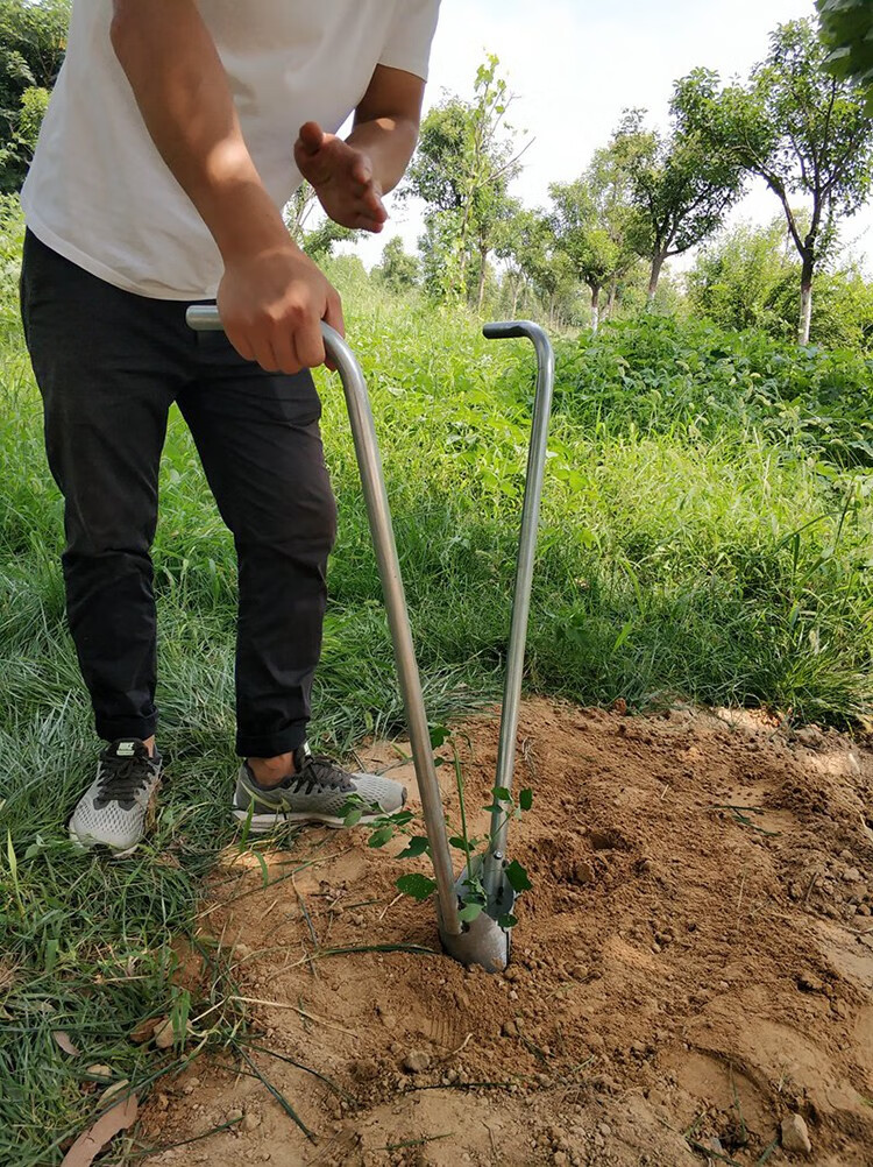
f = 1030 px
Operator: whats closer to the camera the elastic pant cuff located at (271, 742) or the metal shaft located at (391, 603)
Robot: the metal shaft
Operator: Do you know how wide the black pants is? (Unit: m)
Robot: 0.40 meters
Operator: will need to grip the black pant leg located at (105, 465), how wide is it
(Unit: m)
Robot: 0.15 meters
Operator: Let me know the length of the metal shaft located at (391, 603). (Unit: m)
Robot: 0.69 meters
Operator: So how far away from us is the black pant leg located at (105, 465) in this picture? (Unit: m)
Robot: 1.46 meters
